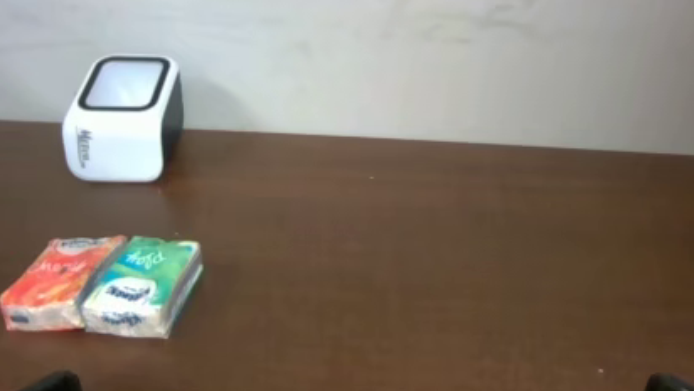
depth of the point at column 96, row 123: 499 millimeters
farther target (the point at column 251, row 68, the point at column 115, row 226): The point at column 251, row 68
the point at column 26, row 230 depth (from camera): 447 millimeters
